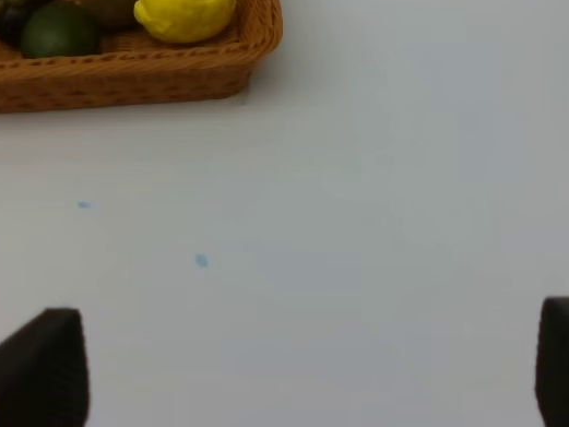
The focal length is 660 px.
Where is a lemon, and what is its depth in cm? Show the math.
Location: (186, 6)
Edge pixels: (137, 2), (235, 2)
Apparent size = 235 - 137 = 98 px
Actual size ≈ 8.3 cm
Distance = focal length × actual size / apparent size = 660 × 8.3 / 98 = 55.9 cm
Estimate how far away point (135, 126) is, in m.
0.534
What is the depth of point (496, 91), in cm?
56.1
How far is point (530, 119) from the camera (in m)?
0.537
